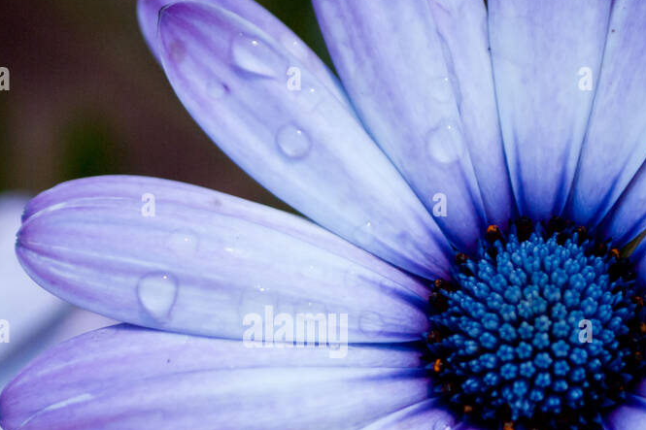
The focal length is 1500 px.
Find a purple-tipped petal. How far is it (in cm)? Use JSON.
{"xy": [164, 358], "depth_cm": 9.1}
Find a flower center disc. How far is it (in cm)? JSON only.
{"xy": [538, 331], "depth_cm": 9.3}
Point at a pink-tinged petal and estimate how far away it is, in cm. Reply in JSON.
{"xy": [212, 418], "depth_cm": 9.0}
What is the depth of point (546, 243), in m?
0.096
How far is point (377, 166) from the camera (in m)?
0.094
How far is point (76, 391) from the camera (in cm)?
8.9
